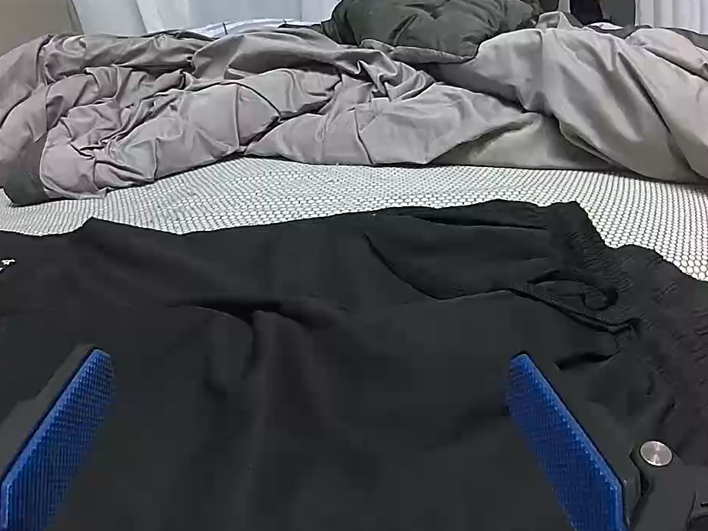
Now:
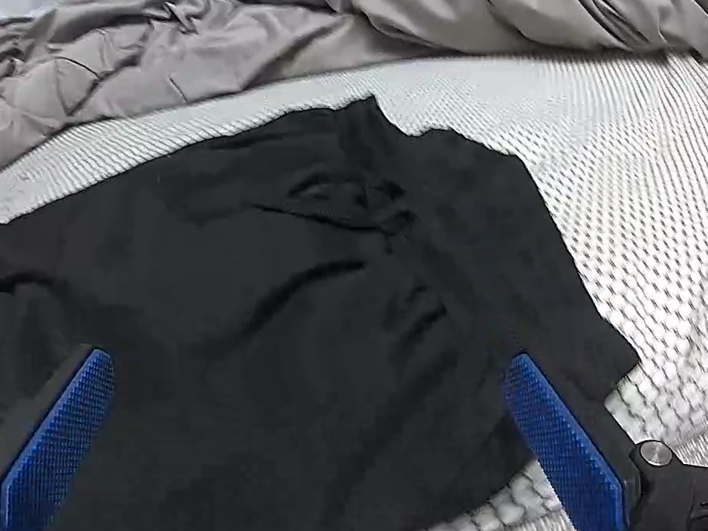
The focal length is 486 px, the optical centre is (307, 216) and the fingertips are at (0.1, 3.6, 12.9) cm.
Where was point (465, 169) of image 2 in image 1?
[671, 288]
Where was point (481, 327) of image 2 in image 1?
[699, 421]
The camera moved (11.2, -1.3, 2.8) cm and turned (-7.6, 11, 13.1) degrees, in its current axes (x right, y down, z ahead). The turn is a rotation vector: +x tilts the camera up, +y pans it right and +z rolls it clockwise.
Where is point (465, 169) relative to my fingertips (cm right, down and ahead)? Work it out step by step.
Match in image 1: (671, 288)
Lens distortion: too large to triangulate
Depth by eye ≈ 30.5 cm
Right of the camera ≈ 10.4 cm
Down from the camera ≈ -3.1 cm
Offset = (right, down, depth) - fingertips = (10.4, -3.1, 30.5) - (0.1, 3.6, 12.9) = (10.3, -6.7, 17.6) cm
Would the fingertips close on that exact spot? no
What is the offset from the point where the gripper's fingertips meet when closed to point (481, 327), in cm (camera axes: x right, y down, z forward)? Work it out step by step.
Match in image 1: (699, 421)
Lens distortion: too large to triangulate
Depth by eye ≈ 19.4 cm
Right of the camera ≈ 7.4 cm
Down from the camera ≈ 4.7 cm
Offset = (right, down, depth) - fingertips = (7.4, 4.7, 19.4) - (0.1, 3.6, 12.9) = (7.3, 1.1, 6.5) cm
Would the fingertips close on that exact spot? no
